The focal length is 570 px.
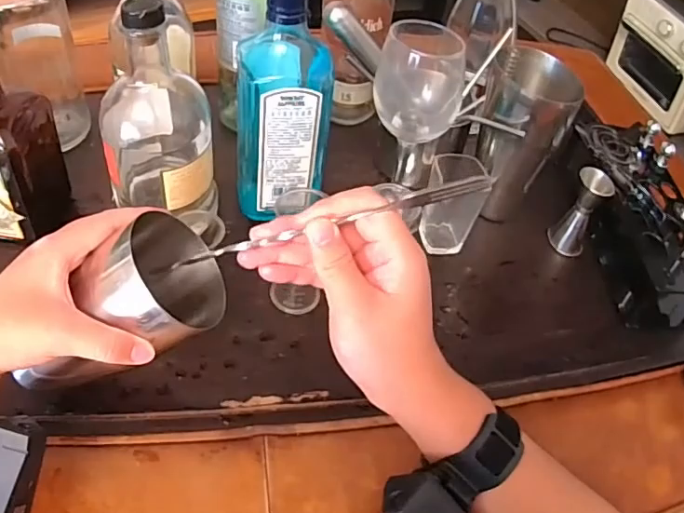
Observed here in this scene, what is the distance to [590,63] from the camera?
87.8 cm

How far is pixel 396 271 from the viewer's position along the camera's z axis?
0.31 m

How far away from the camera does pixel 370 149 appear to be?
0.64 metres

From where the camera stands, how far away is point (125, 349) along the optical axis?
0.30 m

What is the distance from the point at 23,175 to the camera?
424mm

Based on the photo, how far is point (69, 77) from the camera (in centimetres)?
52.6

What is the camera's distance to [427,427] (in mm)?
329

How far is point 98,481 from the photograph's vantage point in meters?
0.36

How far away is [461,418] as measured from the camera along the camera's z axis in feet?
1.06

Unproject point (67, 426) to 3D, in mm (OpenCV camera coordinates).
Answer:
(-201, 130, 380)

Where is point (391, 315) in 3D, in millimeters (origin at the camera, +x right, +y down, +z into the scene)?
(27, 31, 308)

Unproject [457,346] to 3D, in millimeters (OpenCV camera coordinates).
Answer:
(104, 77, 497)
